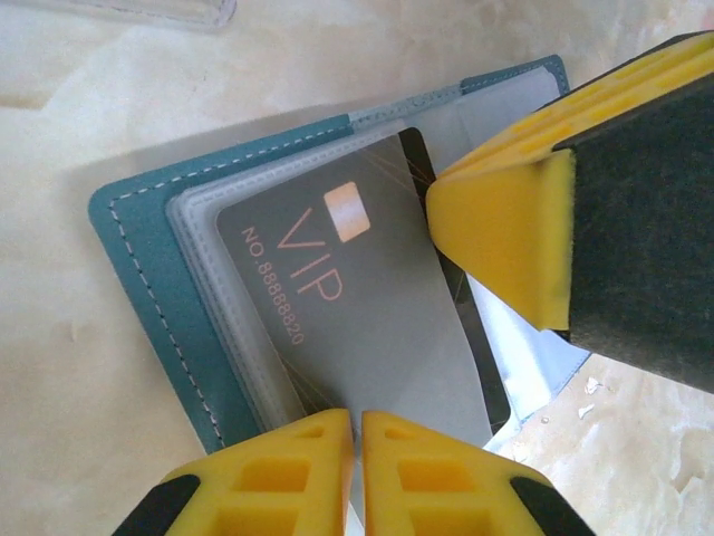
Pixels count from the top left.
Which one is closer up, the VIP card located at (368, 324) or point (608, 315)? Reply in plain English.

In the comparison between the VIP card located at (368, 324) and point (608, 315), the closer to the camera is point (608, 315).

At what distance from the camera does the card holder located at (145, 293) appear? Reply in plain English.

The camera is separated from the card holder located at (145, 293) by 80mm.

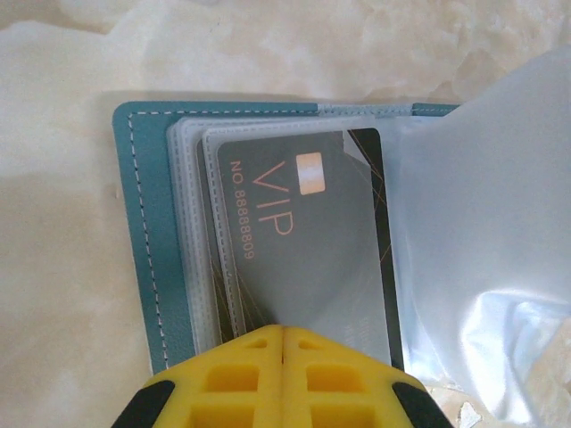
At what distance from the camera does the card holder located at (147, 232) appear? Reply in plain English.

The camera is separated from the card holder located at (147, 232) by 88mm.

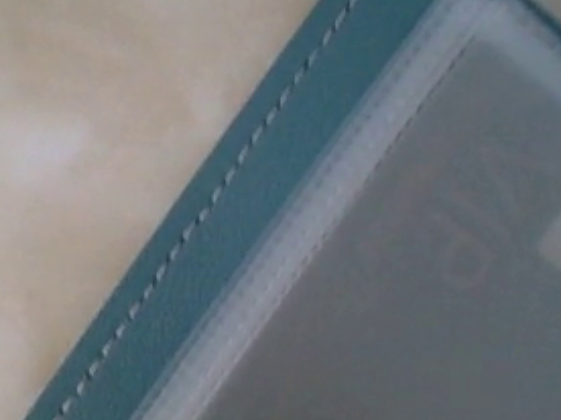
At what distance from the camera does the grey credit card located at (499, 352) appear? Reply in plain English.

The camera is separated from the grey credit card located at (499, 352) by 101mm.

